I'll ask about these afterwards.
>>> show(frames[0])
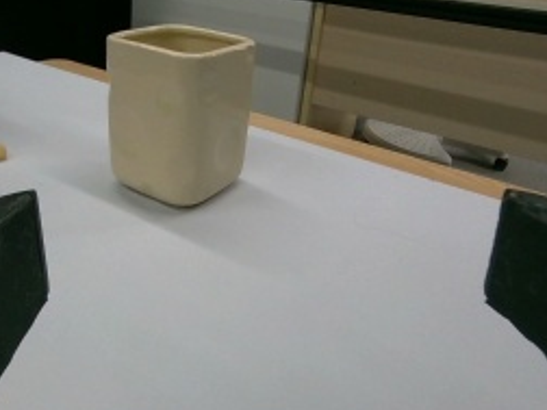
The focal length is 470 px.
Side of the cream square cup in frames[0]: left.
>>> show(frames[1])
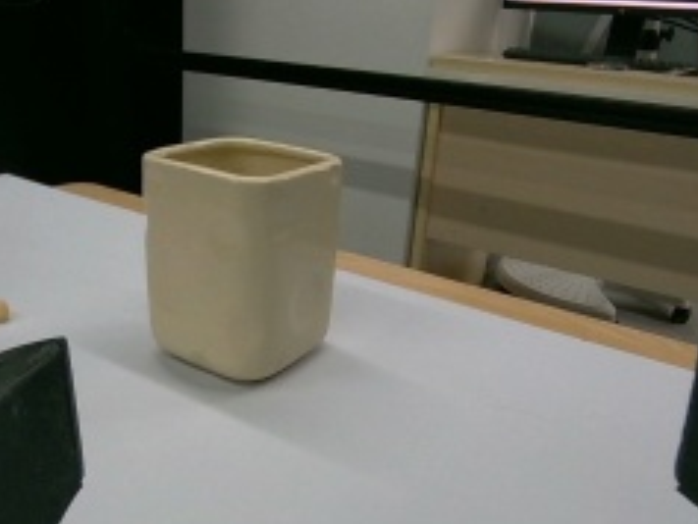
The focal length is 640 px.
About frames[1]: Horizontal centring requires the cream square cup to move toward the right.
